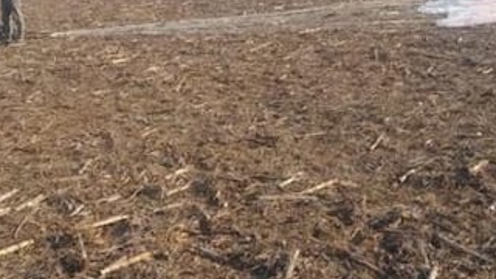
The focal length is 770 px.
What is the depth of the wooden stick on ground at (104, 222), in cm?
509.8
